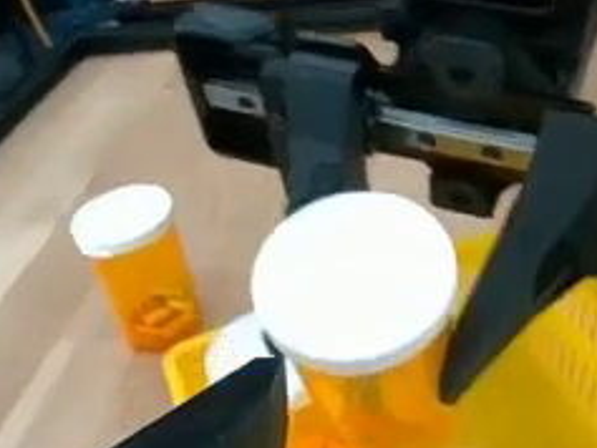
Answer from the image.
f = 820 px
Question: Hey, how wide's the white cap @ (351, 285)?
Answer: The white cap @ (351, 285): about 0.043 m.

